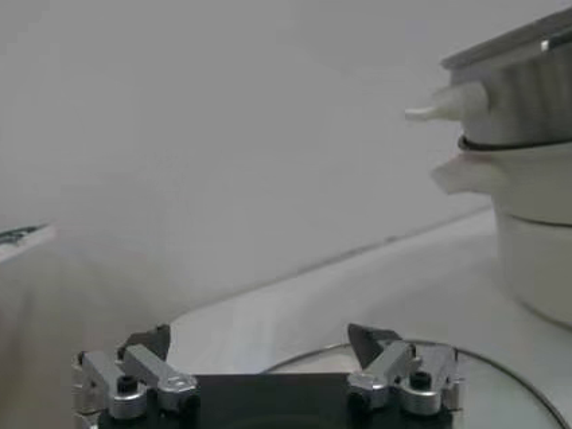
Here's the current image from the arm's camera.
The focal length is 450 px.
### Could you estimate how far the spot at pixel (143, 171) is from the camera?
a: 1387 mm
b: 5780 mm
c: 2831 mm
d: 679 mm
d

### How far away from the viewer does the spot at pixel (567, 197) sit?
a: 305 mm
b: 619 mm
a

### Which lies at a shorter distance from the camera: the spot at pixel (439, 299) or the spot at pixel (327, 96)?
a: the spot at pixel (327, 96)
b: the spot at pixel (439, 299)
b

### Between the spot at pixel (198, 159) and the spot at pixel (368, 237), what's the distance?
a: 287 mm
b: 933 mm
c: 518 mm
a

